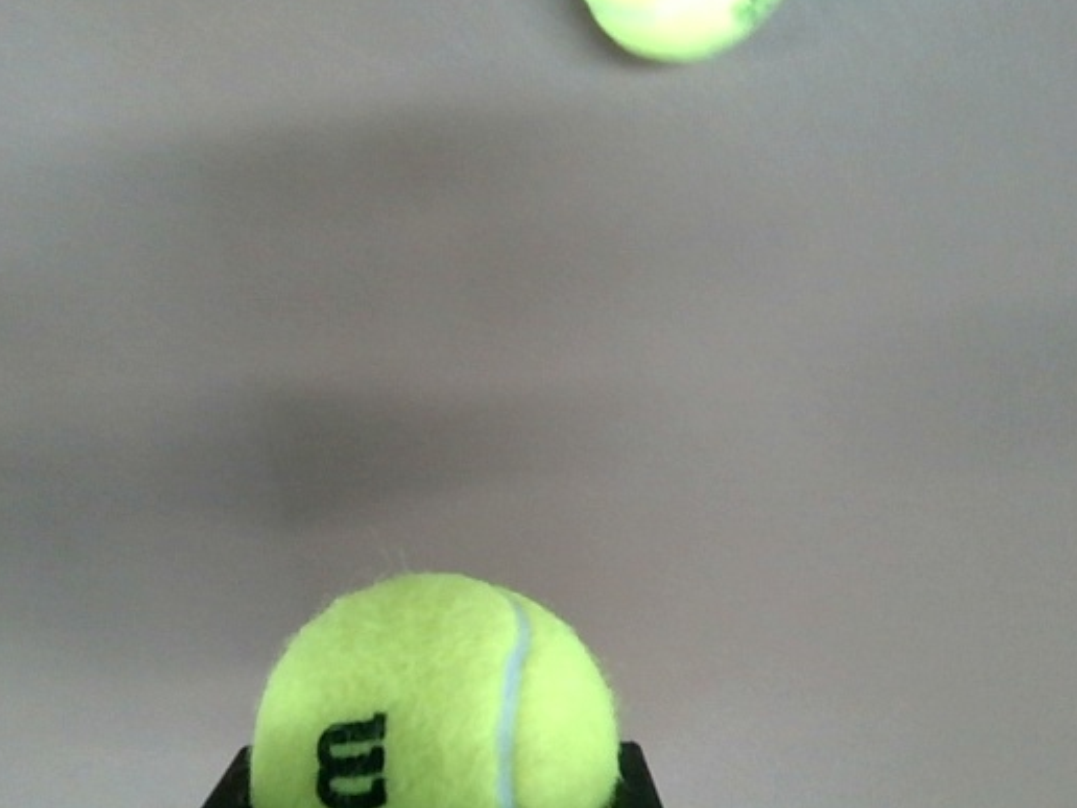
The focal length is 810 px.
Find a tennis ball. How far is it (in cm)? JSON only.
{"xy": [435, 750], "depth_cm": 11.2}
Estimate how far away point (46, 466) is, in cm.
38.0
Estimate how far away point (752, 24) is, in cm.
23.8
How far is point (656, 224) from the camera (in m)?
0.305
